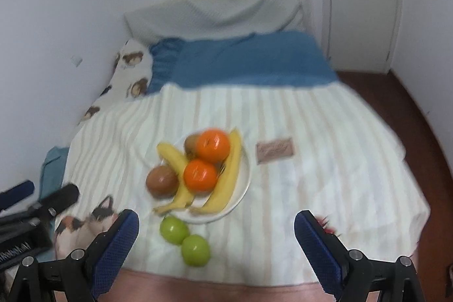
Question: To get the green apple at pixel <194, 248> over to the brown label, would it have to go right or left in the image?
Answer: right

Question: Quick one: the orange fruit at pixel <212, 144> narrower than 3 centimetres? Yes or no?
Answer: no

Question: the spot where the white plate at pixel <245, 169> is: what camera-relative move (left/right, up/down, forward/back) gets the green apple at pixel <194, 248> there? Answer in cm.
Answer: right 9.3, up 13.0, forward 6.7

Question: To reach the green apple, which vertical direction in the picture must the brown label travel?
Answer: down

